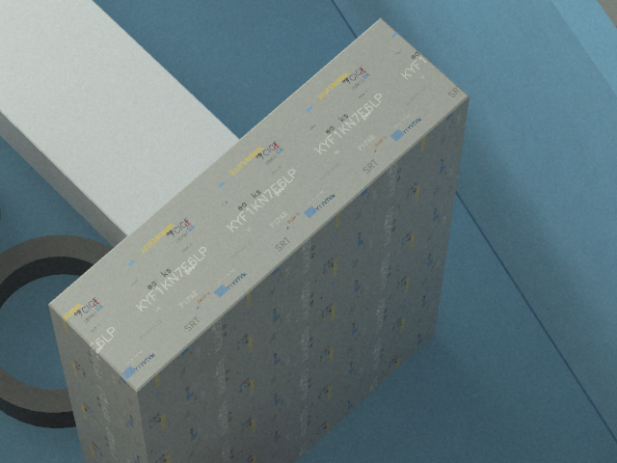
Operator: From where the camera stands, is the spot at pixel (148, 125) or the box at (275, 273) closer?
Robot: the box at (275, 273)
Operator: What's the camera depth reading for the spot at pixel (492, 88) in meters? Roughly is fine.
Robot: roughly 1.4 m
Operator: For this image, determine the depth of the spot at pixel (72, 159). Measure in meters. Roughly is fine.
Robot: roughly 1.3 m
Operator: Can you tell if the spot at pixel (95, 229) is more than 0.5 m away from the camera? Write 1 for yes and 0 for no.
Robot: 1
Operator: Estimate depth: the spot at pixel (417, 256). Measure in meters. Roughly is fine.
Robot: roughly 1.2 m
Operator: Tell me the distance from the camera to the spot at pixel (434, 154). Measure in meters. Roughly is fine.
Robot: roughly 1.1 m
Operator: Tell me the distance between the box at (275, 273) and the spot at pixel (72, 159). Measure in meters. Roughly is fine.
Robot: roughly 0.3 m
Operator: If you measured straight from the spot at pixel (434, 154) to the spot at pixel (492, 88) with a ruler, what would you get in meters? Roughly is fine.
Robot: roughly 0.3 m
